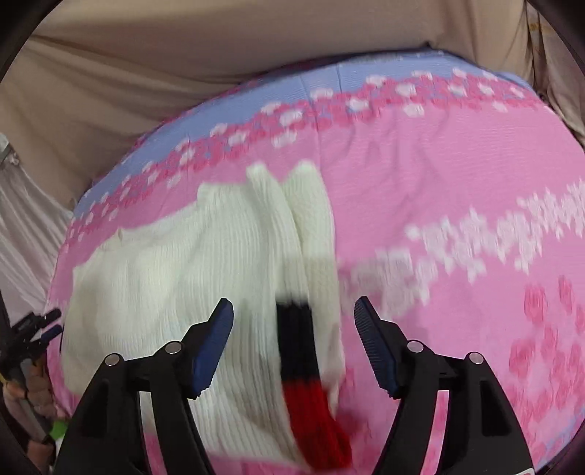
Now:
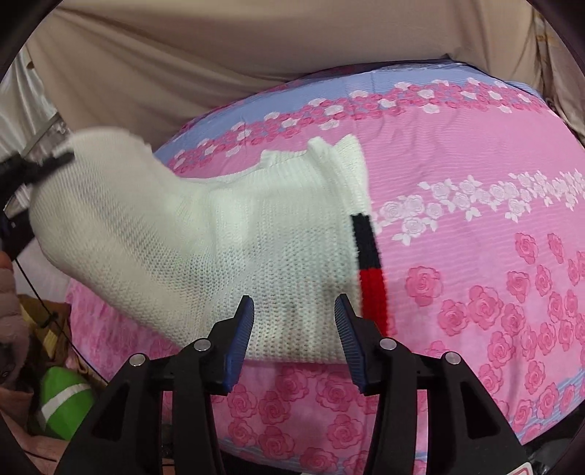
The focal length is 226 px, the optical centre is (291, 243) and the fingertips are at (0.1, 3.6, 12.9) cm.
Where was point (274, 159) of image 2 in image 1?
[212, 196]
